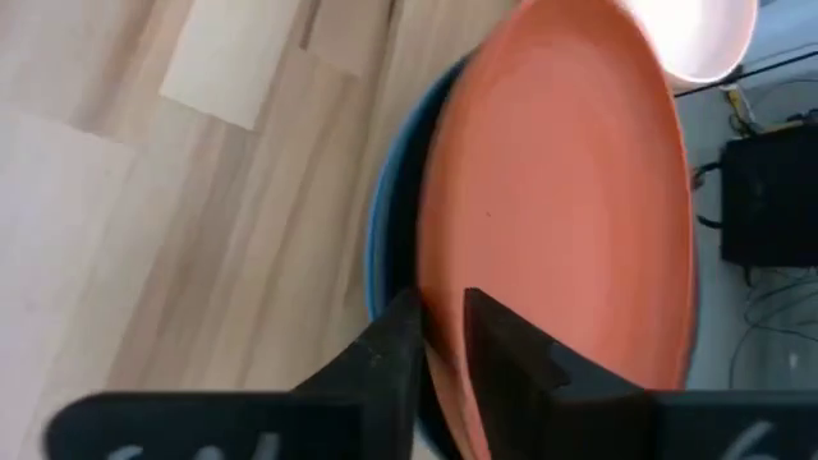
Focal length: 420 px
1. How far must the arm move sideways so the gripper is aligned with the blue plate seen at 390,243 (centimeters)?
1.6 centimeters to the left, approximately.
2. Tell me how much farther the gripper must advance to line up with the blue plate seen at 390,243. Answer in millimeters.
19 millimeters or so.
